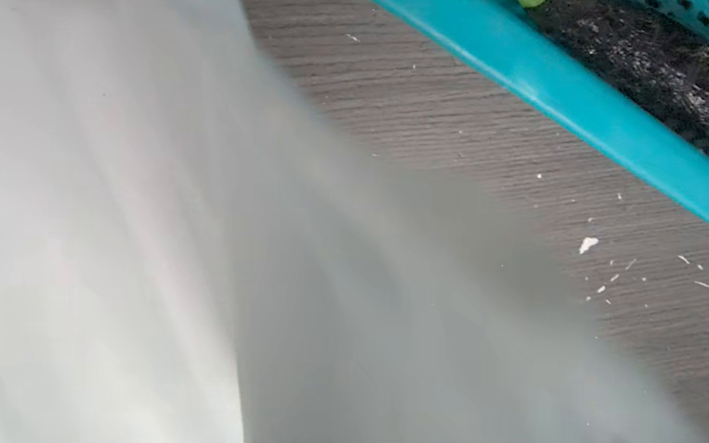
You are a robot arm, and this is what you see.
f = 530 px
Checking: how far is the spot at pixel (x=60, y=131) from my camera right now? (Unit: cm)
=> 18.0 cm.
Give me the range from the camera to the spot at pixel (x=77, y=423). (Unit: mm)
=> 229 mm.
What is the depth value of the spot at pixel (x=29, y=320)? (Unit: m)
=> 0.203 m.
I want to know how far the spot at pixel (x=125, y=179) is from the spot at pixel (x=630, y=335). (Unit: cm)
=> 27.7 cm.
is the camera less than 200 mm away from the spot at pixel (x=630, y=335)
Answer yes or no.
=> No.
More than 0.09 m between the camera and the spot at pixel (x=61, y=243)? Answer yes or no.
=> Yes.
